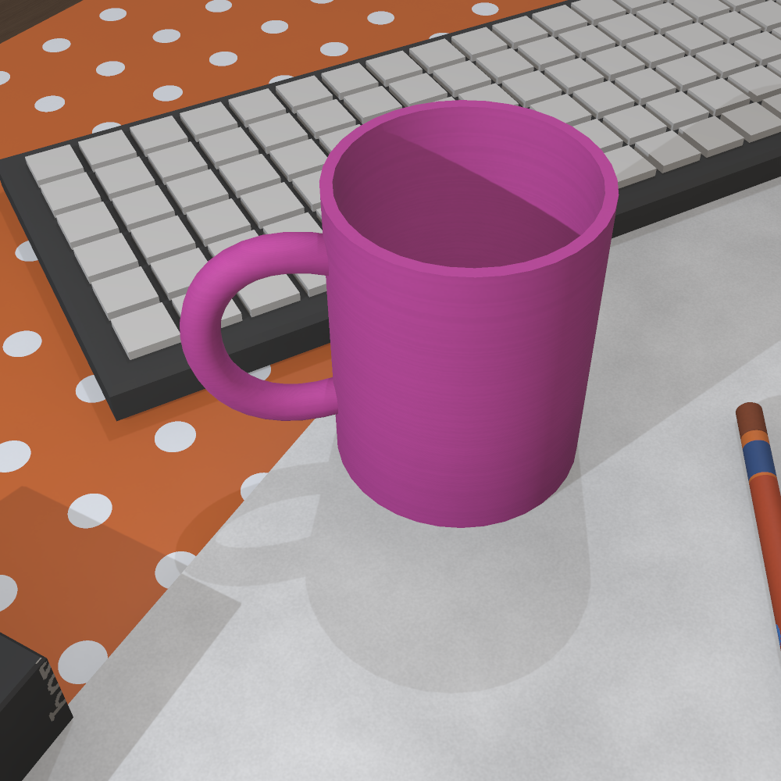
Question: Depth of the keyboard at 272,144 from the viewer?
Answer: Roughly 390 mm.

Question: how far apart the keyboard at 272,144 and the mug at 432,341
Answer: Roughly 171 mm.

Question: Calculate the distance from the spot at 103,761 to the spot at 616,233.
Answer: Roughly 232 mm.

